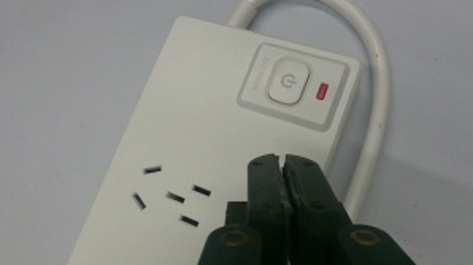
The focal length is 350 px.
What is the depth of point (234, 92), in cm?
13.8
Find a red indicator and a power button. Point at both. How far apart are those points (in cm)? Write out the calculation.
Red indicator: pixel (321, 92), depth ≈ 13.0 cm
Power button: pixel (291, 70), depth ≈ 13.3 cm
Difference across the image ≈ 1.4 cm
Depth difference = 13.3 - 13.0 = 0.3 cm
Total distance = √(difference across the image² + depth difference²) = √(1.4² + 0.3²) = 1.4 cm
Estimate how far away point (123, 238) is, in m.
0.136
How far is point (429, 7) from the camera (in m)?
0.153
